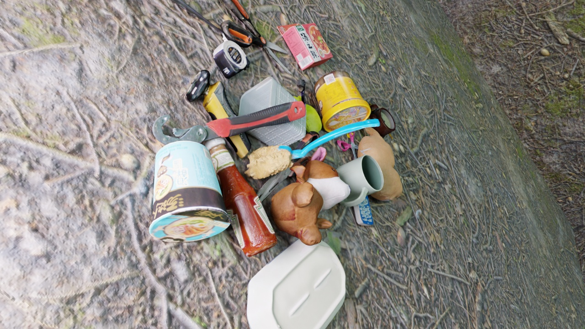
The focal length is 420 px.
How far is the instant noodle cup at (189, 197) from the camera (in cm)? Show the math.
Endpoints: (189, 141), (189, 241)
Actual size ≈ 14.4 cm
Apparent size = 241 - 141 = 100 px
Distance from the camera = focal length * actual size / apparent size = 420 * 14.4 / 100 = 60.5 cm
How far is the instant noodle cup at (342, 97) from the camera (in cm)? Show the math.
Endpoints: (332, 71), (349, 124)
Actual size ≈ 13.3 cm
Apparent size = sqrt((349 - 332)^2 + (124 - 71)^2) = 56 px
Distance from the camera = focal length * actual size / apparent size = 420 * 13.3 / 56 = 99.8 cm
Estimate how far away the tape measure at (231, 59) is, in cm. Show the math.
Endpoints: (221, 43), (239, 72)
Actual size ≈ 6.8 cm
Apparent size = sqrt((239 - 221)^2 + (72 - 43)^2) = 34 px
Distance from the camera = focal length * actual size / apparent size = 420 * 6.8 / 34 = 84.0 cm
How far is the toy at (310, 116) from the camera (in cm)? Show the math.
Endpoints: (300, 95), (313, 131)
Actual size ≈ 8.7 cm
Apparent size = sqrt((313 - 300)^2 + (131 - 95)^2) = 38 px
Distance from the camera = focal length * actual size / apparent size = 420 * 8.7 / 38 = 96.2 cm
